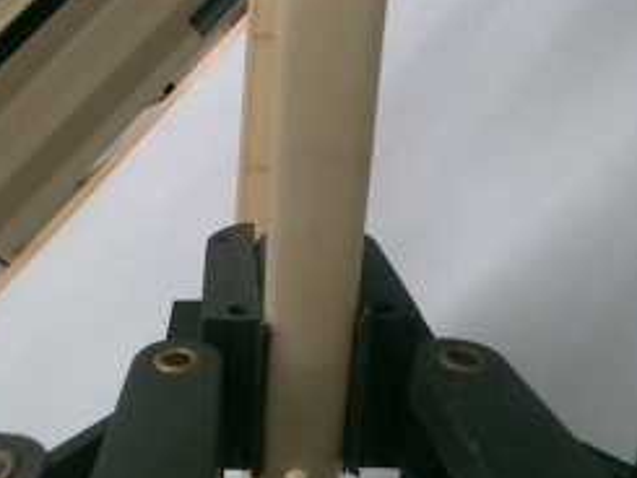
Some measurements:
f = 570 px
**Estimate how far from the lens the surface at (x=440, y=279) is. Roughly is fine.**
0.20 meters.

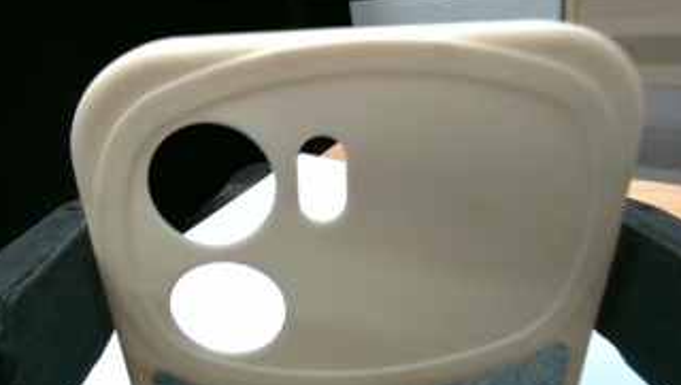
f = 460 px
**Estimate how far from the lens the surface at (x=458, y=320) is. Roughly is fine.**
0.08 meters.

